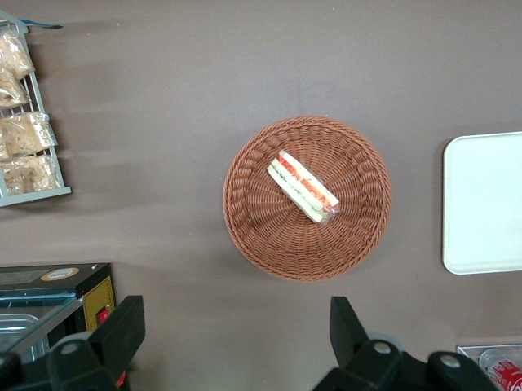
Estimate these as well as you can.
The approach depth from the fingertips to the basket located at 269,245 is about 42.8 centimetres.
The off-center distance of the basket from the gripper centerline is 2.7 centimetres to the right.
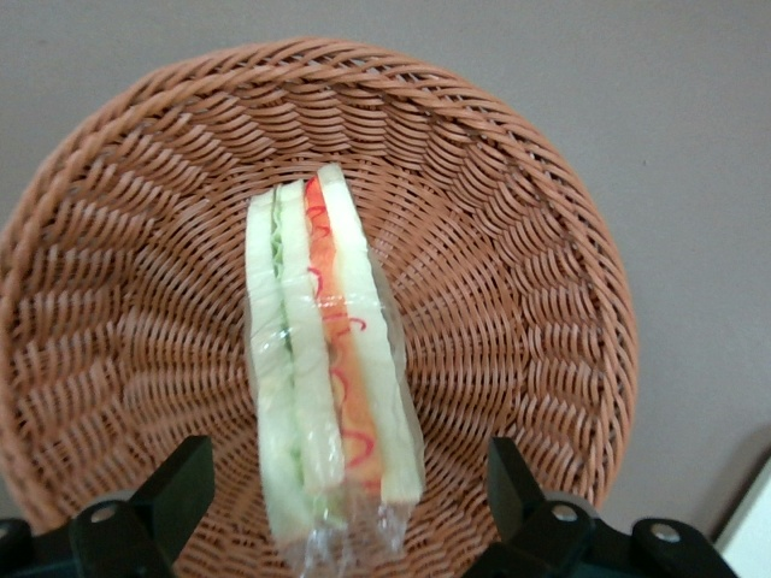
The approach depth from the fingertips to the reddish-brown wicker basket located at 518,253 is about 8.2 centimetres.
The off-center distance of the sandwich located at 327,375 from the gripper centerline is 0.9 centimetres to the left.
